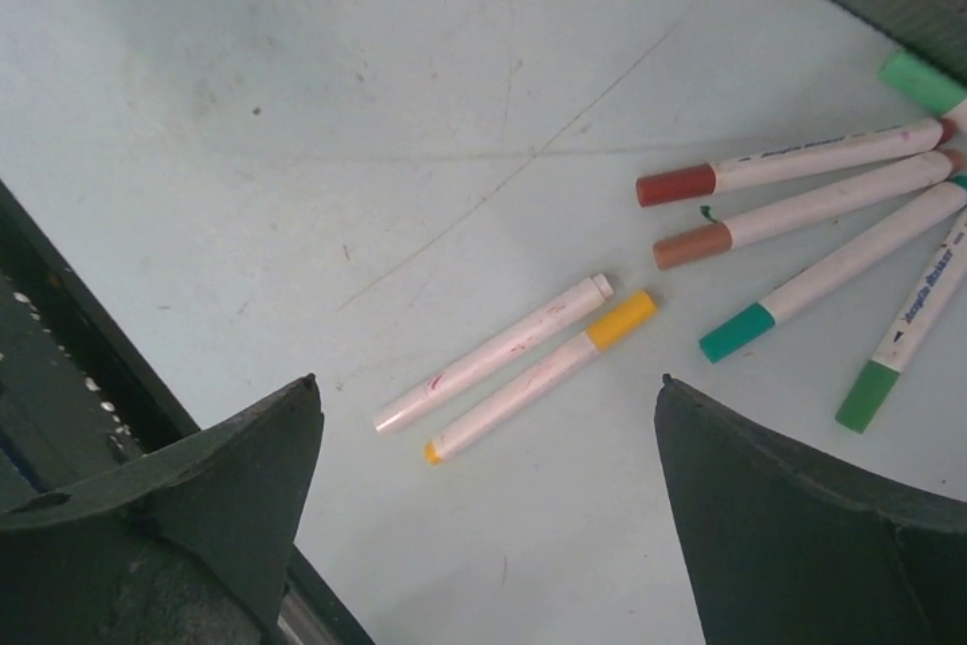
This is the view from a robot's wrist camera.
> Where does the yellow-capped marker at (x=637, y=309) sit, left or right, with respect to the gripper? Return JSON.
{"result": "right"}
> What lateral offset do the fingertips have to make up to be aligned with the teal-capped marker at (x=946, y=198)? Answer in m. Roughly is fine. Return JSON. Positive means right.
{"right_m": 0.18}
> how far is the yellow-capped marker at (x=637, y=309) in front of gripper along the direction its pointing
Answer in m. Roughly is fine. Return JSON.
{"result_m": 0.08}
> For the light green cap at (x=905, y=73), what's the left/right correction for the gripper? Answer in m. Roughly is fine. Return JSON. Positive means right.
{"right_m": 0.16}
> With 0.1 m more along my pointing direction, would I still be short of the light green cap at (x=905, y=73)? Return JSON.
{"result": true}
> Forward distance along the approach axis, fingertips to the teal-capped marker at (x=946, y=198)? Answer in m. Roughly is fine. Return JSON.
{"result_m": 0.10}
